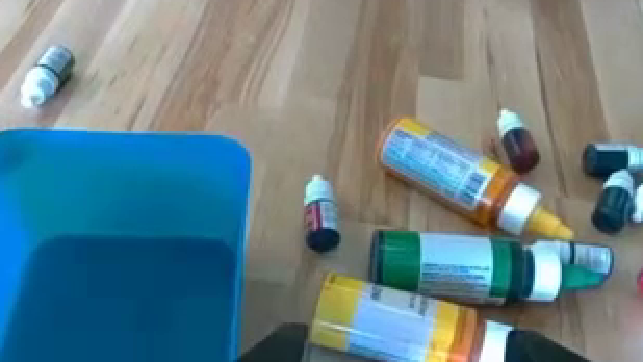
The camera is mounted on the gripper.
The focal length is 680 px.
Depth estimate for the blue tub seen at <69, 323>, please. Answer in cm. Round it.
32cm.
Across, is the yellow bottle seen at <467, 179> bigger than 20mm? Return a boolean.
True
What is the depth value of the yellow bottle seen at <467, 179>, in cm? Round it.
38cm.
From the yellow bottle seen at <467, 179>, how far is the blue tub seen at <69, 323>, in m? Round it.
0.22m.
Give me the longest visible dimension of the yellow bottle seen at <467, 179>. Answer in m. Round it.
0.12m.
